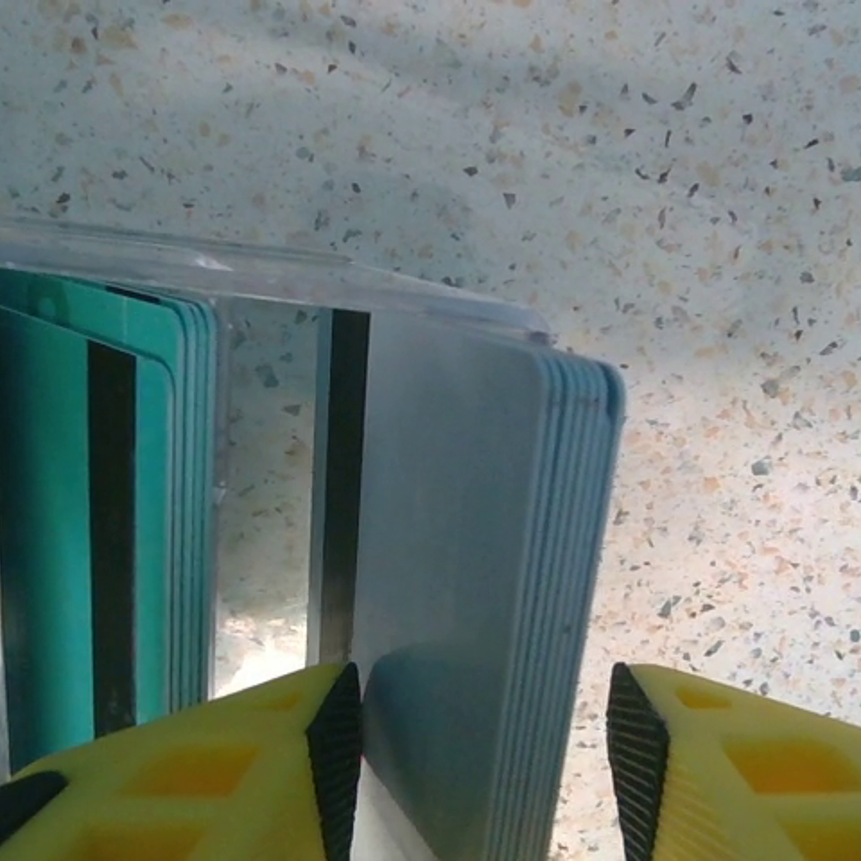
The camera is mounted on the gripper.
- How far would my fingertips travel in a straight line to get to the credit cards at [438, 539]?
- 29 mm away.
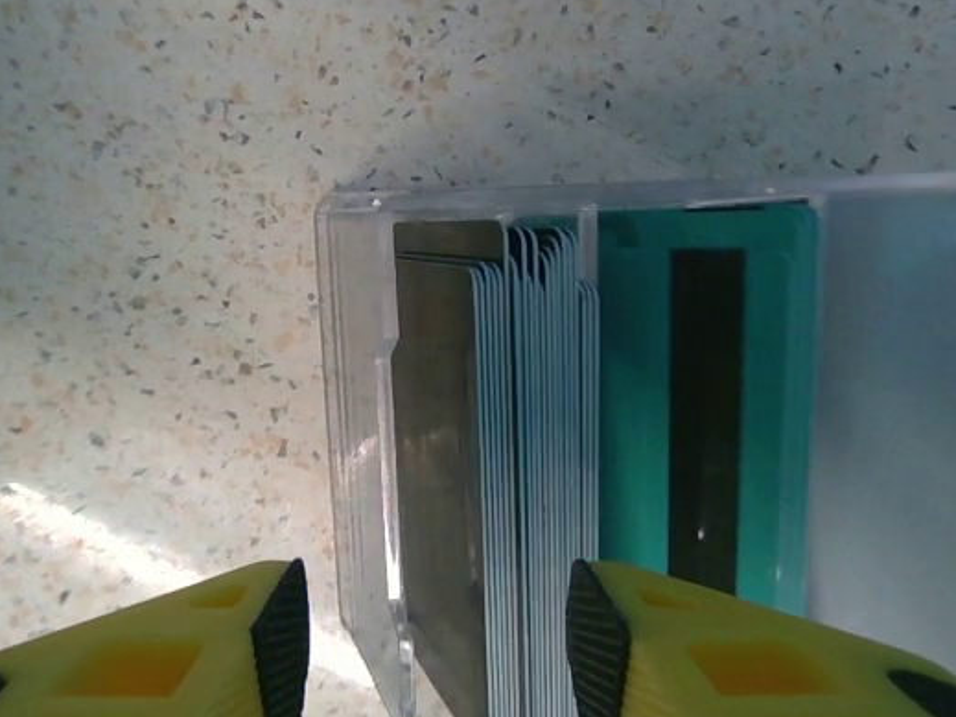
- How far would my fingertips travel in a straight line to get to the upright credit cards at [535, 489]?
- 26 mm away.
